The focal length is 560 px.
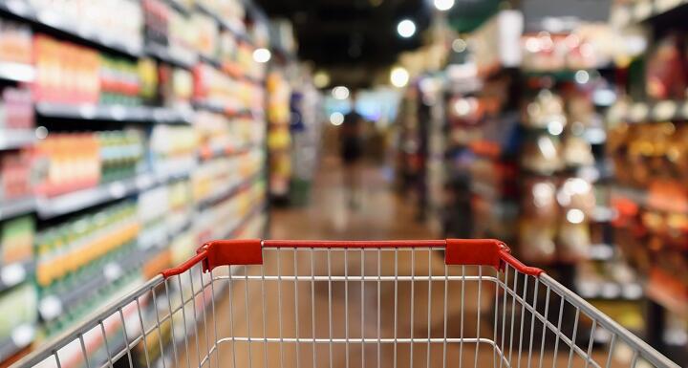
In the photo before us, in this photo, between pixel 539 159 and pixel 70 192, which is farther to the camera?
pixel 539 159

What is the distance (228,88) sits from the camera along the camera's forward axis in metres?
5.35

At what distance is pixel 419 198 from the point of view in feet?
29.9

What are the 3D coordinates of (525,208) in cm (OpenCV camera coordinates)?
(125, 17, 387)

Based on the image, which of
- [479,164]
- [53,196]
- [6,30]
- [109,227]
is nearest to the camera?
[6,30]

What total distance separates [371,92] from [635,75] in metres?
27.6

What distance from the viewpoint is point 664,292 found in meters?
2.93

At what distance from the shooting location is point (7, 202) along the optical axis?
188cm

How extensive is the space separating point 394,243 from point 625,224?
2571 mm

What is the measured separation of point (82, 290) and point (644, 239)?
118 inches

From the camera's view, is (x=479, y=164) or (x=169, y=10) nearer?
(x=169, y=10)

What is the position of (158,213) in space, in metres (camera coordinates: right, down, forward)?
(-1.10, 0.17, 3.30)

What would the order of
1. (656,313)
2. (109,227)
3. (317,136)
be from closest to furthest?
(109,227)
(656,313)
(317,136)

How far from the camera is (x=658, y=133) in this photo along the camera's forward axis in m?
3.04

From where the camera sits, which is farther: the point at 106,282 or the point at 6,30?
the point at 106,282

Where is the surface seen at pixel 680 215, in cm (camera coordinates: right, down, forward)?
(173, 16, 287)

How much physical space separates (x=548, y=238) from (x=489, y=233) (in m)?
0.66

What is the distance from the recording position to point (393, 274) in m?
5.03

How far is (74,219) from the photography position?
2.58 metres

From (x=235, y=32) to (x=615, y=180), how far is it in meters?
3.88

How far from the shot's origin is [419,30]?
49.2 feet

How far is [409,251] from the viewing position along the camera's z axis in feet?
19.5

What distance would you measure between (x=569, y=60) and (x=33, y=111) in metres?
3.17
